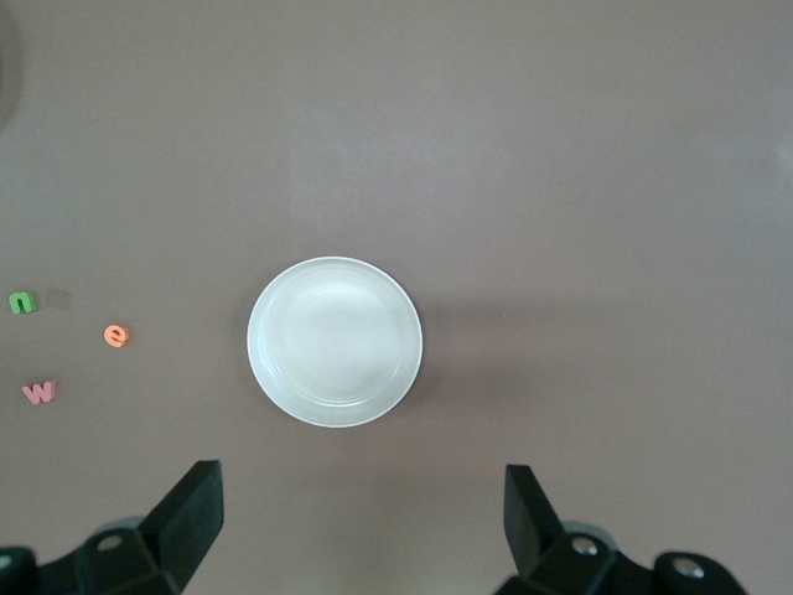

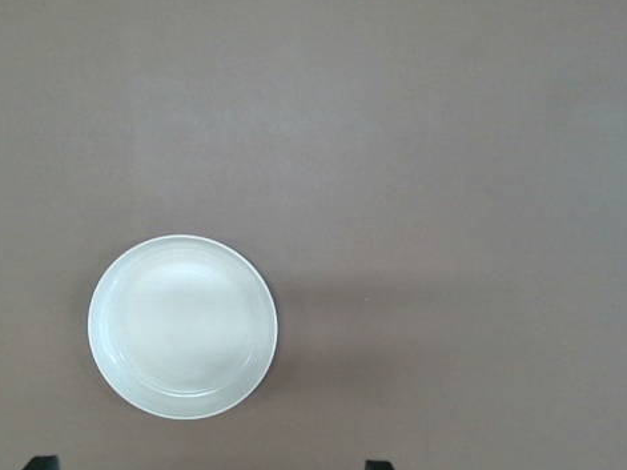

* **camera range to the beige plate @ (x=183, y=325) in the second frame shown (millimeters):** 559
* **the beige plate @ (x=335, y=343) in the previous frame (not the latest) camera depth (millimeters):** 562
